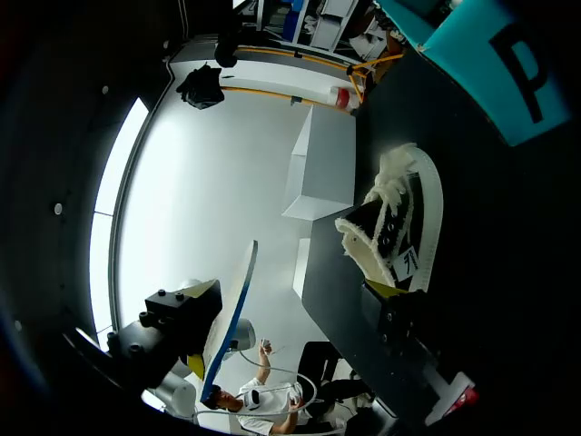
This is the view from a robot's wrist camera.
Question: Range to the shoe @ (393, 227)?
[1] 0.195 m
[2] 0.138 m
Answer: 1

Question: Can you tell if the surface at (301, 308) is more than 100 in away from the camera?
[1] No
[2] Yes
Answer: 1

